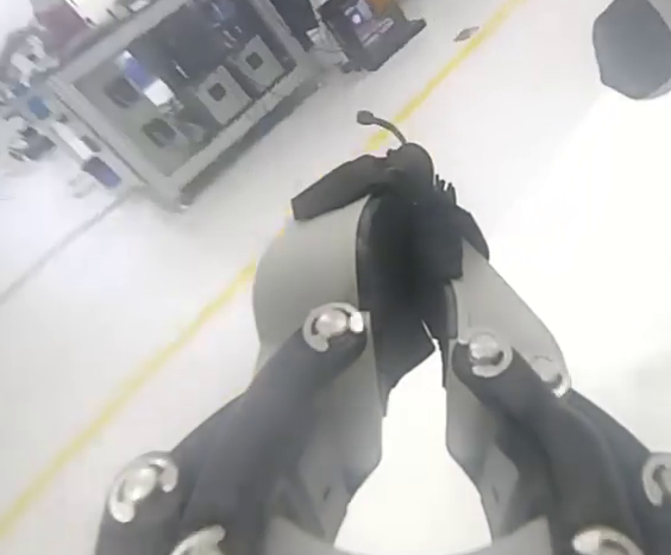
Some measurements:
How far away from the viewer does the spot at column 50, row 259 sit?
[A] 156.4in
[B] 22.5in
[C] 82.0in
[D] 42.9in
A
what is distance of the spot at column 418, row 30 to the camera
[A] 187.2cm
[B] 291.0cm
B
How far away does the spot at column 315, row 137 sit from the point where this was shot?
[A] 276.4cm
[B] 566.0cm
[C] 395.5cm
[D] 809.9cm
A
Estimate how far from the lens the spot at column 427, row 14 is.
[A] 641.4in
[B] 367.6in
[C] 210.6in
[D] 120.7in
D
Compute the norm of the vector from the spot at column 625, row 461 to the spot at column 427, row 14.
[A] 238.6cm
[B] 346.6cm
B
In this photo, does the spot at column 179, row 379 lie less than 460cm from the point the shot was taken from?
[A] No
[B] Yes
B
